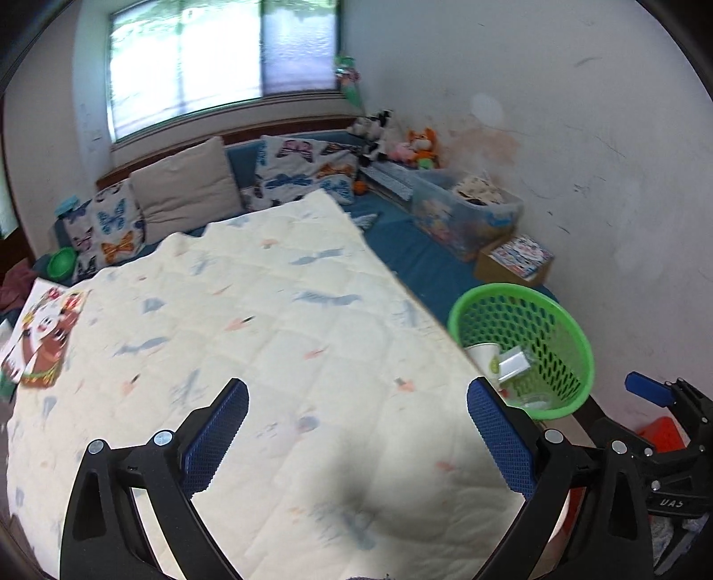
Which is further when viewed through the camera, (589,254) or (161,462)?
(589,254)

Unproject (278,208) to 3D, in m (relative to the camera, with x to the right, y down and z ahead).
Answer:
(-0.173, -0.211, 0.571)

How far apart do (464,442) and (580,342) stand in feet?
1.05

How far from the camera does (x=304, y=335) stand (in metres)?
0.33

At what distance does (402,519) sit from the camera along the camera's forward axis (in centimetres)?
17.2

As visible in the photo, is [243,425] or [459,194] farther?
[459,194]

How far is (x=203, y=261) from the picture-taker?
0.45 meters

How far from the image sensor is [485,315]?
1.576 feet

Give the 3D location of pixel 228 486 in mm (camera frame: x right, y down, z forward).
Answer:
(-114, 164, 186)

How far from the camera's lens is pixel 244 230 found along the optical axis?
1.670 ft

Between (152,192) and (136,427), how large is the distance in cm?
146.4

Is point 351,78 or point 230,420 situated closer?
point 230,420

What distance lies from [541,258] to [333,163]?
3.916ft

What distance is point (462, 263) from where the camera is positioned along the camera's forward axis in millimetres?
971

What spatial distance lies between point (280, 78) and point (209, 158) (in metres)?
1.20

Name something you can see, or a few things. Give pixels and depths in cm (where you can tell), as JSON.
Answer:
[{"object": "picture book", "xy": [45, 339]}, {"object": "white quilted mattress", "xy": [268, 357], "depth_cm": 29.9}, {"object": "cup", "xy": [486, 357], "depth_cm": 42.7}, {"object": "basket", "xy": [513, 290], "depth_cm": 45.0}]

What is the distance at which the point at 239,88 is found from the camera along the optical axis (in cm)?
157.7

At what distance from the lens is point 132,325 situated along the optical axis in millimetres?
327
